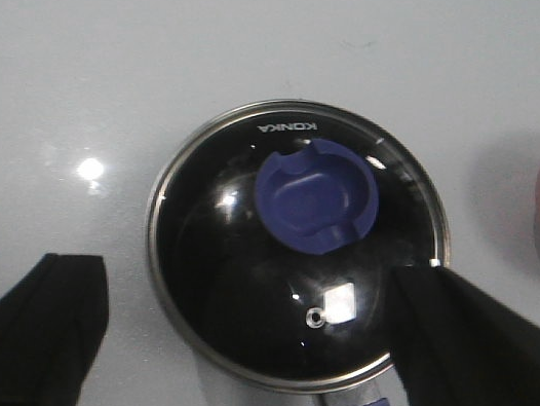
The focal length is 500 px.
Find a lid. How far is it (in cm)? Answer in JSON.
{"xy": [285, 317], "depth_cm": 26.0}
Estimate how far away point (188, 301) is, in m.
0.269
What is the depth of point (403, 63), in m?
0.452
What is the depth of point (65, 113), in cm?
40.3
